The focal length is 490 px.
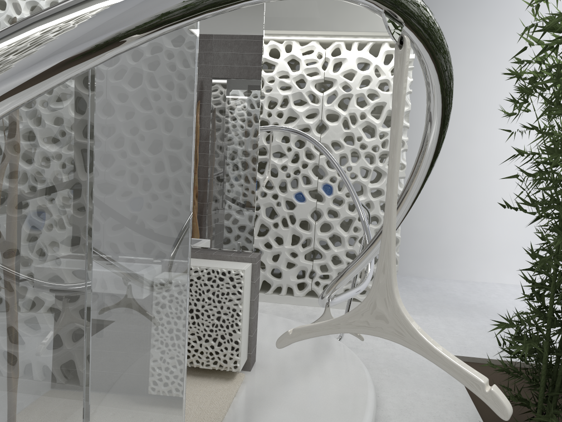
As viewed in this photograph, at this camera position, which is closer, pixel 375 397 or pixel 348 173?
pixel 375 397

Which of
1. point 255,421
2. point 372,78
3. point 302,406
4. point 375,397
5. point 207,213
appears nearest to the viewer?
point 255,421

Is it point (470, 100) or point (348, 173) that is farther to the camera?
point (470, 100)

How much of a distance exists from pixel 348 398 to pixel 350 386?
0.18 metres

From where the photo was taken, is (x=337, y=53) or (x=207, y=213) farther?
(x=337, y=53)

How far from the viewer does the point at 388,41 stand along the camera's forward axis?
5.55 meters

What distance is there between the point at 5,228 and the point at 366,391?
2773 millimetres

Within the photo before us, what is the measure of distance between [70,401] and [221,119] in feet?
8.58

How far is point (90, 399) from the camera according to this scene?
1.28 meters

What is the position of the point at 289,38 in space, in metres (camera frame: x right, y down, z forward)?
(0.10, -1.97, 5.67)

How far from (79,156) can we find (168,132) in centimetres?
51

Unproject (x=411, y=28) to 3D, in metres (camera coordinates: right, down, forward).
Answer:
(0.21, -0.29, 0.79)

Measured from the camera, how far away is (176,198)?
1820mm

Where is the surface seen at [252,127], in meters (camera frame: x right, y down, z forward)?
(-0.21, -0.60, 3.59)

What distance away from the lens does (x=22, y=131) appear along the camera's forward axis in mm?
1241

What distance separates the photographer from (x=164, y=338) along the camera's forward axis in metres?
1.79

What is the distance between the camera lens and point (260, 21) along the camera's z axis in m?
3.52

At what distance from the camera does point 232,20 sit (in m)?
3.55

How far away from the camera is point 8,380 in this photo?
1306 millimetres

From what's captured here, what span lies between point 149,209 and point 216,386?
2.10 metres

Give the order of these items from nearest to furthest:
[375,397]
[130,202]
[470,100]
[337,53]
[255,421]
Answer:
[130,202] < [255,421] < [375,397] < [337,53] < [470,100]

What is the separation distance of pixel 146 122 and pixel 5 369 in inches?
30.9

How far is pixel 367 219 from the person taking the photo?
466 cm
